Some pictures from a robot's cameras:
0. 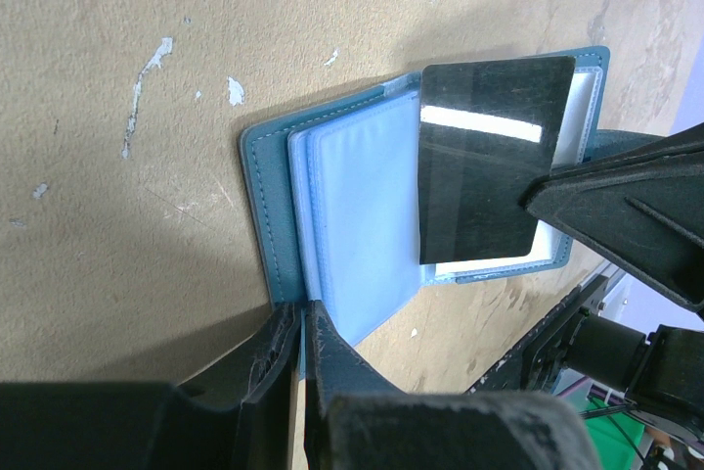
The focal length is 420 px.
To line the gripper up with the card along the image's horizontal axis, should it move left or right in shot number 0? right
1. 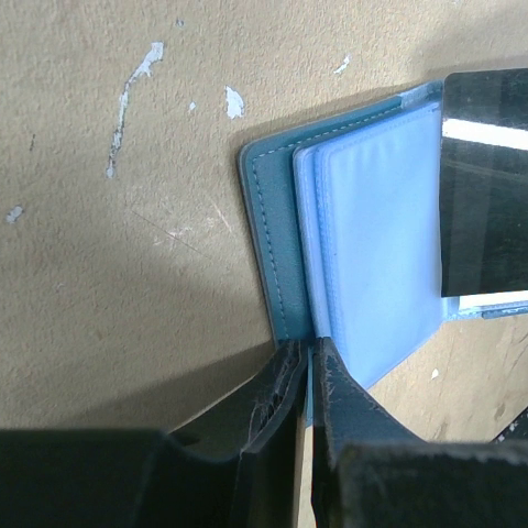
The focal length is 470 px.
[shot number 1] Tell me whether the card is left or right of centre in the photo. right
